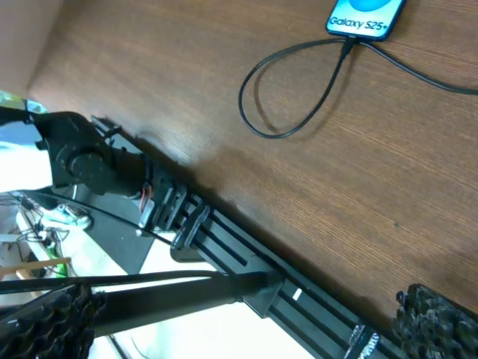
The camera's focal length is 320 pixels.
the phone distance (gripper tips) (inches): 13.8
